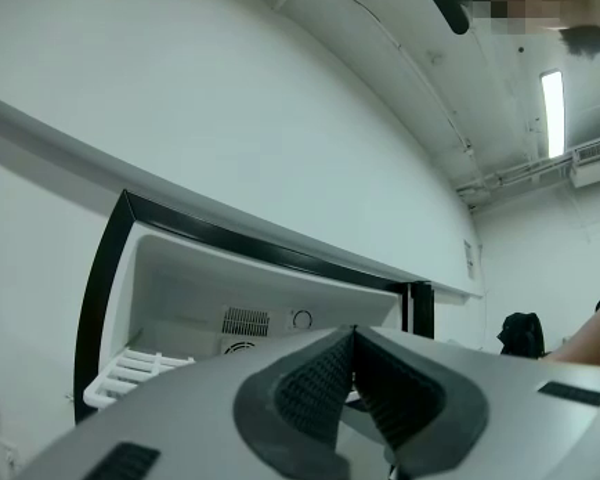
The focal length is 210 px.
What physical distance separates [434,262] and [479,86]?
1.948 metres

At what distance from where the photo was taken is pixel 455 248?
202.8 cm

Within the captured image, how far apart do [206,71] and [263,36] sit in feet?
1.923

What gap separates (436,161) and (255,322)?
2843 mm

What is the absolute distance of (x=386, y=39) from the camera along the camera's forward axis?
1.117 m

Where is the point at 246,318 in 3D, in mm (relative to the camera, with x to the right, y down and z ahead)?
(-108, 155, 411)

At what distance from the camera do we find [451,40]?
1068 millimetres

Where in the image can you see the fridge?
(252, 282)

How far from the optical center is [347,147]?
1.255m

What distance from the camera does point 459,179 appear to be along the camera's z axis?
7.753 ft

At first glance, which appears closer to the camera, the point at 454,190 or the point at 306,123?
the point at 306,123

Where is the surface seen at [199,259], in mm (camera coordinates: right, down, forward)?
(-108, 21, 225)

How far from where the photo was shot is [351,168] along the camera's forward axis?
4.056ft

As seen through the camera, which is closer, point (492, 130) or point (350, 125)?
point (350, 125)

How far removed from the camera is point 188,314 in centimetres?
35.9

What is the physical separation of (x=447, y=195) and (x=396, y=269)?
5.821 feet

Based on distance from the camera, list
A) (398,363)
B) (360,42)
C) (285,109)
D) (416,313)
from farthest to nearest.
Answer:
(360,42), (285,109), (416,313), (398,363)

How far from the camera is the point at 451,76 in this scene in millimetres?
1364
